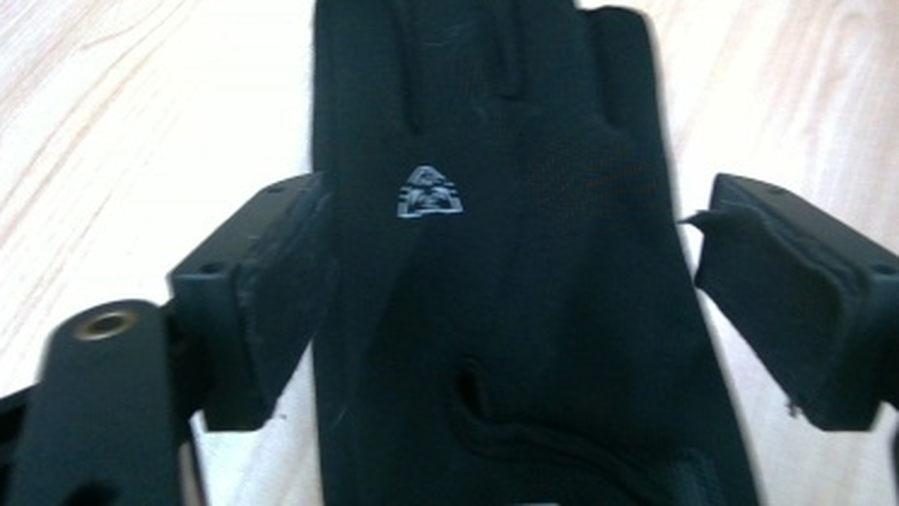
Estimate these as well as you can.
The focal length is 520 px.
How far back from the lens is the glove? ~0.133 metres
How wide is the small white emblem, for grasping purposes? ~0.016 metres
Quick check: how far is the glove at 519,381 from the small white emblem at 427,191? ~0.062 metres
